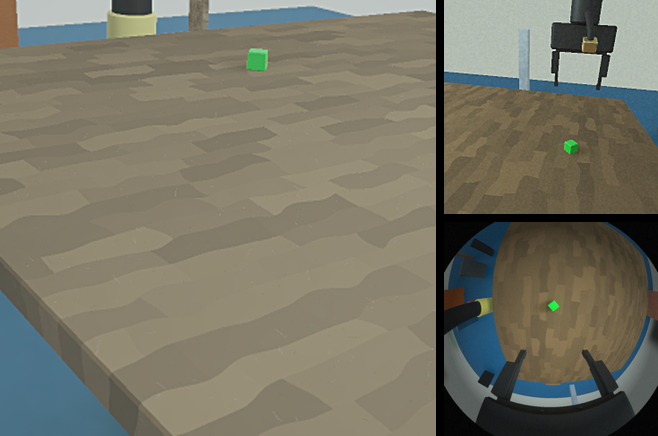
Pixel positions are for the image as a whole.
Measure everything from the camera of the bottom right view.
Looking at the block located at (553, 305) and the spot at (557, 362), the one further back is the spot at (557, 362).
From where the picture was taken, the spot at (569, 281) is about 8.8 inches away.
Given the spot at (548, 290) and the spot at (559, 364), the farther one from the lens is the spot at (559, 364).
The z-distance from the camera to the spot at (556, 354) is 13.7 inches.
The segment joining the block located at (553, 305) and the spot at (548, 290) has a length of 2.4 inches.
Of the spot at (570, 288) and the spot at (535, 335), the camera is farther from the spot at (535, 335).
